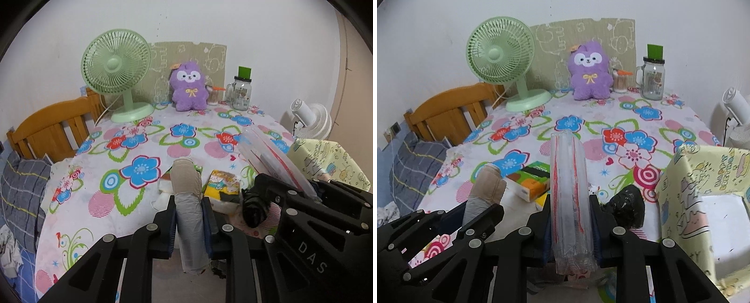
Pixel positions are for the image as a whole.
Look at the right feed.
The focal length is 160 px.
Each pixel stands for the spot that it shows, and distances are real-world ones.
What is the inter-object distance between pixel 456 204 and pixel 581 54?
552 millimetres

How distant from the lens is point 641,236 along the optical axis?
0.17m

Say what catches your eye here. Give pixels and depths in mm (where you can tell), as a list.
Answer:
- clear bag [570, 189]
- orange-and-green tissue pack [532, 181]: 218 mm
- fabric storage bin [723, 205]

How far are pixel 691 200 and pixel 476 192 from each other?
0.614ft

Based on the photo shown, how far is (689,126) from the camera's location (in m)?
0.33

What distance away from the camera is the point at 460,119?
77.0 centimetres

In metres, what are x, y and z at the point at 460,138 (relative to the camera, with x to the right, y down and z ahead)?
(-0.628, -0.087, 0.854)

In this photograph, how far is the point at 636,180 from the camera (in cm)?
23.9

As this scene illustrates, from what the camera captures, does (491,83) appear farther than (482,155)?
Yes

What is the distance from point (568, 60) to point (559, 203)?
21.57 inches

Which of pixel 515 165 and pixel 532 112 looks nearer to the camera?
pixel 515 165

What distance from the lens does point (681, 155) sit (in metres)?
0.14

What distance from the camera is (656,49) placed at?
363 mm

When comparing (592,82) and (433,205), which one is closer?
(433,205)

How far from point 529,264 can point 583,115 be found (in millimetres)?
403

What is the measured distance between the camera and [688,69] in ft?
1.53

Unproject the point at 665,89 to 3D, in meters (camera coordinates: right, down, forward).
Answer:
(0.409, -0.257, 0.536)

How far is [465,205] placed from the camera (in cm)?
12.3
